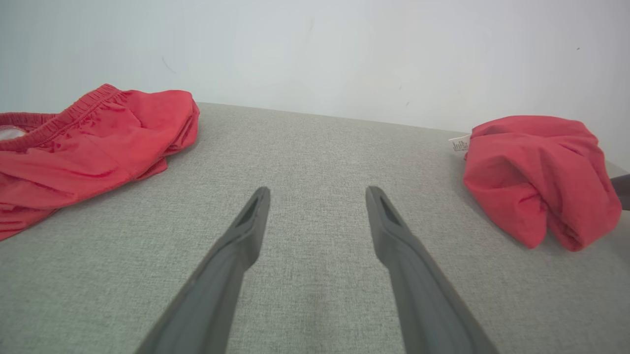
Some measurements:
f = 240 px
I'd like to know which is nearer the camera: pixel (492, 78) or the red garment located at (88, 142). Going with the red garment located at (88, 142).
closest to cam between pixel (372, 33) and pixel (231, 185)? Going with pixel (231, 185).
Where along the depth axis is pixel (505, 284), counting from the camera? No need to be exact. It's 19 cm away.
